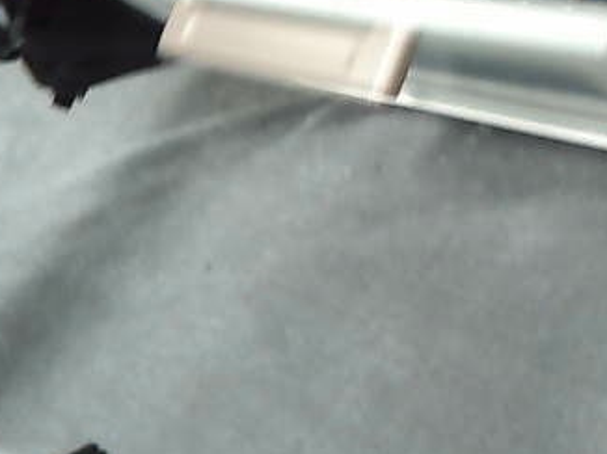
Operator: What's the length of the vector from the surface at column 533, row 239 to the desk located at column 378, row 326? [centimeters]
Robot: Roughly 9.2cm
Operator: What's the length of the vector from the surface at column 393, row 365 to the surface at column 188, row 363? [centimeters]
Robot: Roughly 12.8cm
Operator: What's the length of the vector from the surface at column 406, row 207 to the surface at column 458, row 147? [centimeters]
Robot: Roughly 4.8cm
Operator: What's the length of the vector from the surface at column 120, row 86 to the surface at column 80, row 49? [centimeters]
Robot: Roughly 22.3cm
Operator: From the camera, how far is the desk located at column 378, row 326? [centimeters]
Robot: Roughly 43.7cm
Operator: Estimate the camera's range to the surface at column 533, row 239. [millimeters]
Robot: Roughly 425mm
